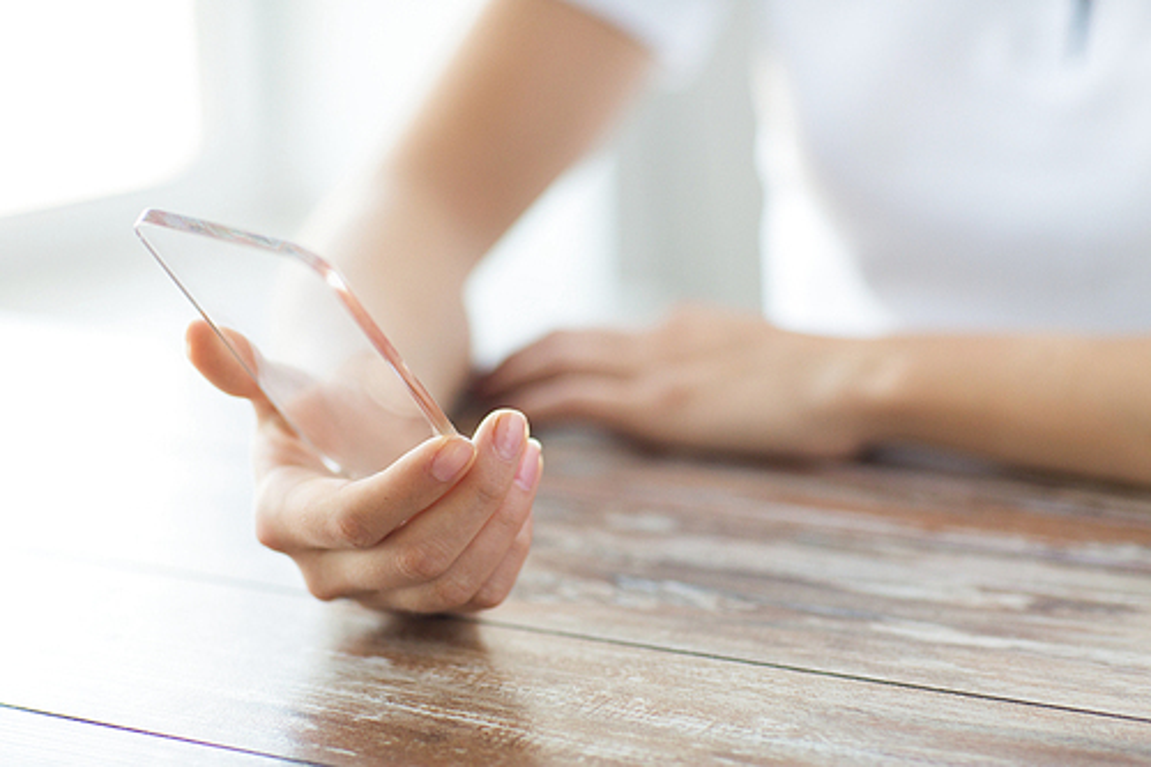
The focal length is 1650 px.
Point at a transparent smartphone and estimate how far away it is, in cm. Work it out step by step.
Pixel: (295, 337)
Edge pixels: (146, 210), (452, 434)
Apparent size = sqrt((452 - 146)^2 + (434 - 210)^2) = 379 px
Real size: about 11.5 cm
Distance = focal length * real size / apparent size = 1650 * 11.5 / 379 = 50.1 cm
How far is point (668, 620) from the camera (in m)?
0.54
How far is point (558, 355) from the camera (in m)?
0.79
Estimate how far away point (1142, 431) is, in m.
0.66
